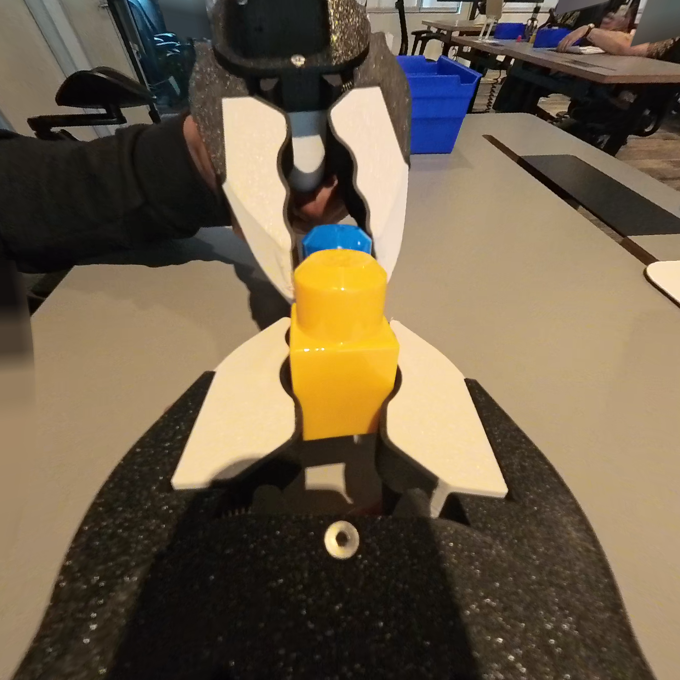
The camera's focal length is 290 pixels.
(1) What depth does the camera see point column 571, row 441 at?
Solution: About 17.7 cm.
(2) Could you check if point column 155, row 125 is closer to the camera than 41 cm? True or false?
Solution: True.
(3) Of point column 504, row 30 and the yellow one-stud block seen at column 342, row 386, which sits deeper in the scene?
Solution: Point column 504, row 30.
